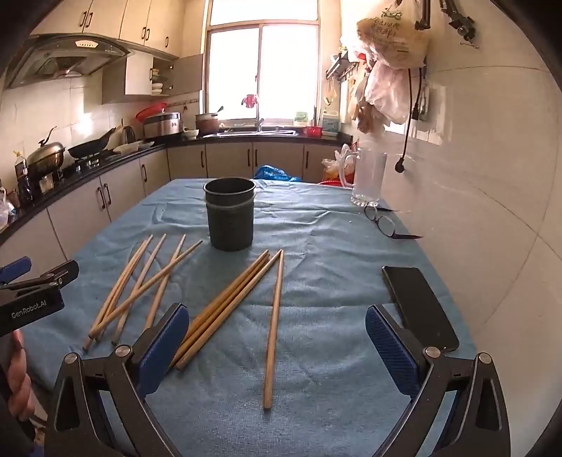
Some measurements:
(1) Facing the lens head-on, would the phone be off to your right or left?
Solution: left
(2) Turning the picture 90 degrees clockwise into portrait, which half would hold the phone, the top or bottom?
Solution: bottom
